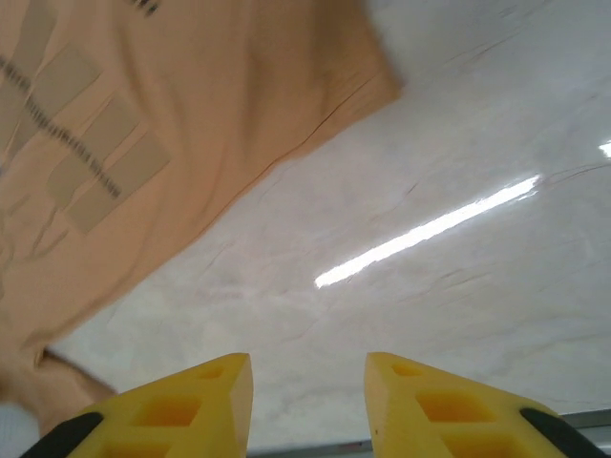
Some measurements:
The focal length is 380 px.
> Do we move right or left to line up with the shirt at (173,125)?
left
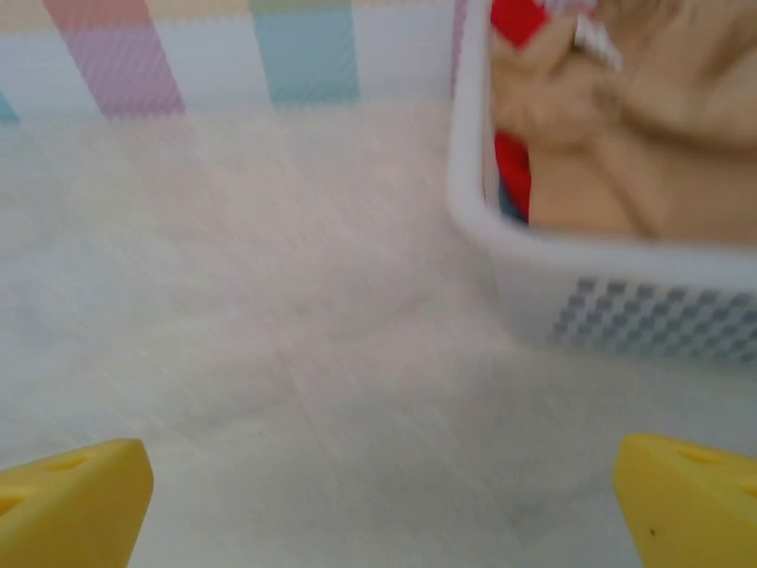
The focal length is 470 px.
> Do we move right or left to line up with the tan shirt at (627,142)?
right
